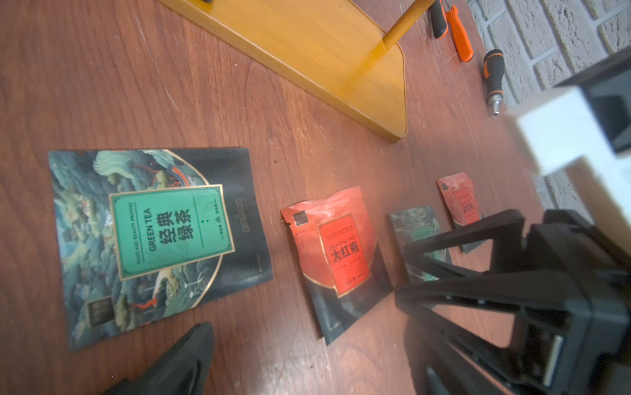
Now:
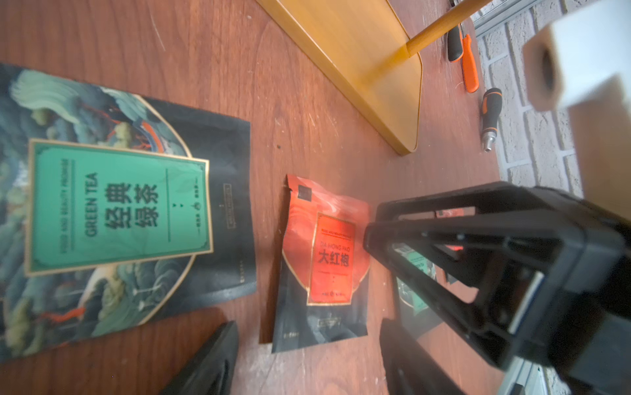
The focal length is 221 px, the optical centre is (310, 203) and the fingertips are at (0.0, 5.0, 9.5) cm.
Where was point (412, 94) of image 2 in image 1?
[396, 84]
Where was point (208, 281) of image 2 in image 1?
[235, 273]
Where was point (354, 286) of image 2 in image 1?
[369, 261]
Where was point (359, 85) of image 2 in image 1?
[340, 92]
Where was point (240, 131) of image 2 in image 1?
[242, 157]
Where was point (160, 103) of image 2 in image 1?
[182, 151]
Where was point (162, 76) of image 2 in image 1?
[179, 130]
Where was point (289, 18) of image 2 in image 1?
[268, 56]
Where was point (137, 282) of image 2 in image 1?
[186, 278]
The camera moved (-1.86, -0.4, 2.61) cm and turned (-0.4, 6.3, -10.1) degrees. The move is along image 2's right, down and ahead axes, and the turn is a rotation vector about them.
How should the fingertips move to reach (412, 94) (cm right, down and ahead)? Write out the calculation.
In image 1: (396, 84)
Lens distortion: small, but non-square pixels can throw off triangulation
Depth by eye ≈ 23.6 cm
Right of the camera ≈ 10.9 cm
Down from the camera ≈ -10.9 cm
From the fingertips = (right, down, depth) - fingertips = (10.9, -10.9, 23.6) - (0.0, 5.0, 9.5) = (10.9, -15.9, 14.1) cm
Would closing now pinch that exact spot? no
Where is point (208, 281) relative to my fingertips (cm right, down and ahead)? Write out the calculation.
In image 1: (235, 273)
Lens distortion: small, but non-square pixels can throw off triangulation
Depth by eye ≈ 9.3 cm
Right of the camera ≈ -4.3 cm
Down from the camera ≈ 3.1 cm
From the fingertips = (right, down, depth) - fingertips = (-4.3, 3.1, 9.3) - (0.0, 5.0, 9.5) = (-4.3, -1.9, -0.2) cm
Would closing now pinch that exact spot? no
